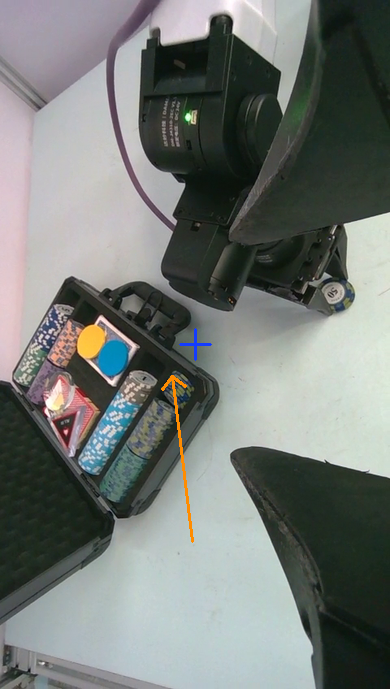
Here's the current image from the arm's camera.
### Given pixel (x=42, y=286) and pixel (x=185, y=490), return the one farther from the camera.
Pixel (x=42, y=286) is farther.

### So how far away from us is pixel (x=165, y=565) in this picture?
Somewhere near 447 mm.

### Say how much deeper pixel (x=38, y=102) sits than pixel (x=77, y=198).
Estimated 165 mm.

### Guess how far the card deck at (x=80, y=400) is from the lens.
I'd estimate 494 mm.

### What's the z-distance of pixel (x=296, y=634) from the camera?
It's 361 mm away.

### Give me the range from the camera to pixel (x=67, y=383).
Approximately 509 mm.

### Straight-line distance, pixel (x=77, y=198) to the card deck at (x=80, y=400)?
About 431 mm apart.

